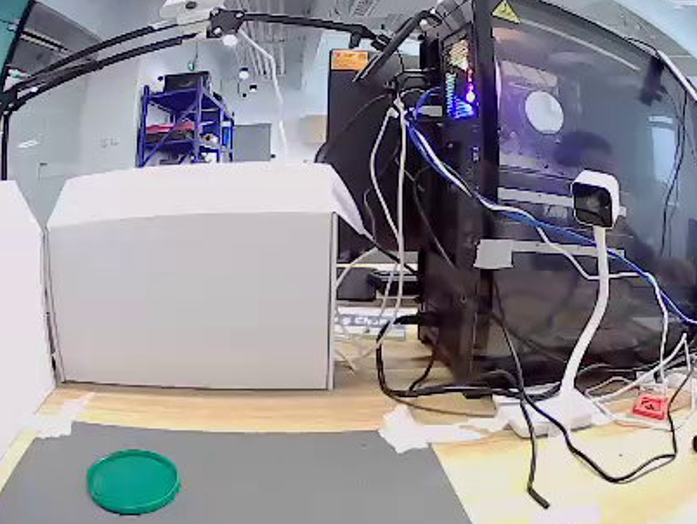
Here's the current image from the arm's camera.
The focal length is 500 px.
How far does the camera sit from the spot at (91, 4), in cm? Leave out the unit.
256.1

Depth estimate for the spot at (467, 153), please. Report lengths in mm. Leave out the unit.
508

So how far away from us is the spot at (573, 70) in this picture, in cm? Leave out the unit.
46.0

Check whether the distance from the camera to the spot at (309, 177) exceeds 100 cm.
No

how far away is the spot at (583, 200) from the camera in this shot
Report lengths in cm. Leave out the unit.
42.1

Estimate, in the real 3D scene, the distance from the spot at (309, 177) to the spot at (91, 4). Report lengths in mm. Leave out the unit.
3595

